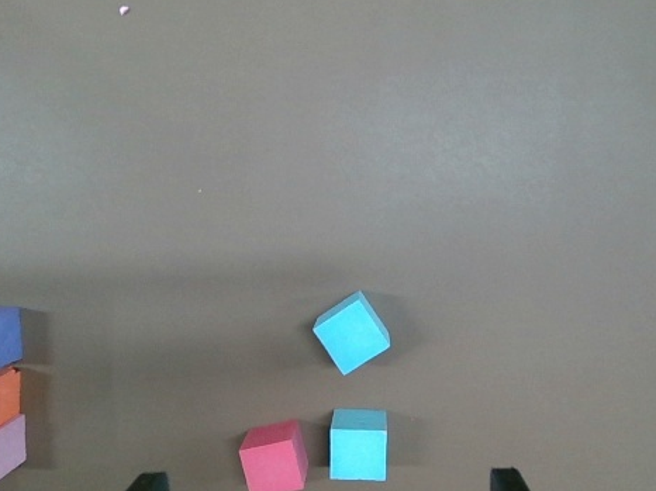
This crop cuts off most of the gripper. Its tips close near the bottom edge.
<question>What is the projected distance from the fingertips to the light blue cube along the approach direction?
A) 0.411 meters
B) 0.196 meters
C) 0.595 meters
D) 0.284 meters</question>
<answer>A) 0.411 meters</answer>
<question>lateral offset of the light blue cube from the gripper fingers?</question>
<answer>right: 0.006 meters</answer>
